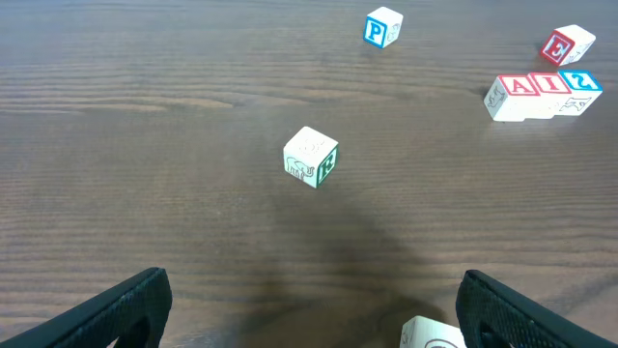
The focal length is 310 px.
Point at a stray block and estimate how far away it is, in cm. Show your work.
Position in the image: (570, 42)
Opposite edges: (550, 34), (582, 55)
Apparent size = √((582 − 550)² + (55 − 34)²) = 38 px
Actual size ≈ 4.4 cm
Distance = focal length × actual size ÷ apparent size = 310 × 4.4 ÷ 38 = 35.9 cm
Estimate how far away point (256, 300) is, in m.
0.193
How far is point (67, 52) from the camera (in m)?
0.341
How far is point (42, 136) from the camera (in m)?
0.267
